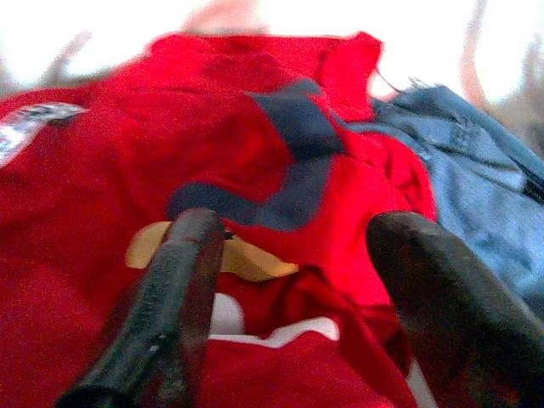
- Checking: how far is the spot at (77, 216) from my camera right now, in cm? A rough figure will do. Don't use digits.
- fifteen centimetres
- Which is nearest the camera out of the spot at (321, 57) and the spot at (59, 206)?
- the spot at (59, 206)
- The spot at (516, 70) closer than 12 centimetres to the lens? Write 1 for yes and 0 for no.
- 0
- Which lies at the greater depth: the spot at (198, 53) or the spot at (382, 184)?
- the spot at (198, 53)
- From the camera, how far is the spot at (74, 159), in cm? A rough figure will do. Don't use digits.
- sixteen centimetres
